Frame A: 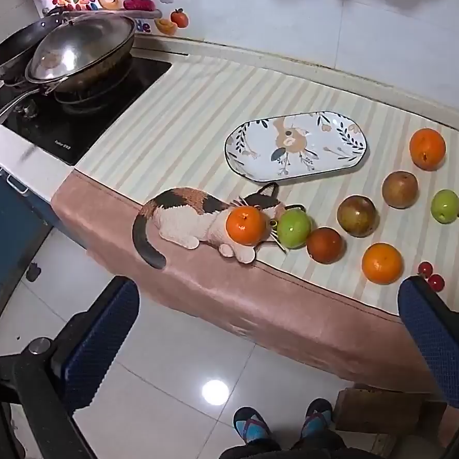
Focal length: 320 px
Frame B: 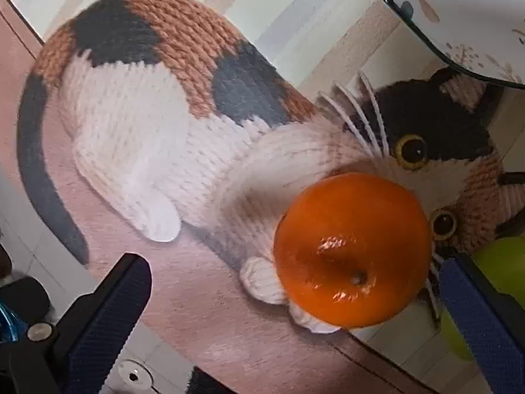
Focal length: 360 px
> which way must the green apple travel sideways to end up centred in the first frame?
Left
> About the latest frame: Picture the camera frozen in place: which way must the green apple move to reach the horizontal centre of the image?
Left
